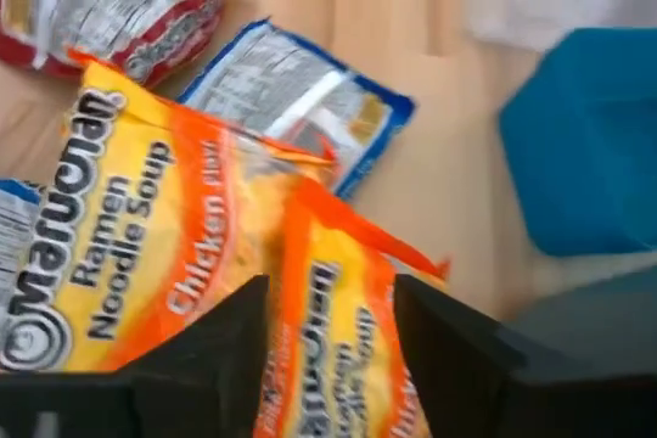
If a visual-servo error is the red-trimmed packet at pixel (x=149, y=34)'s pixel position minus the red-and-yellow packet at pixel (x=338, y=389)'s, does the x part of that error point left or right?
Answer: Left.
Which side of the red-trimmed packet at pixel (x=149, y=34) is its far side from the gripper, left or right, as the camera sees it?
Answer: Left.
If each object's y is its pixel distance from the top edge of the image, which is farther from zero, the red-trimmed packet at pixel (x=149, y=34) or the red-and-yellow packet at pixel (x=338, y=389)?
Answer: The red-and-yellow packet.
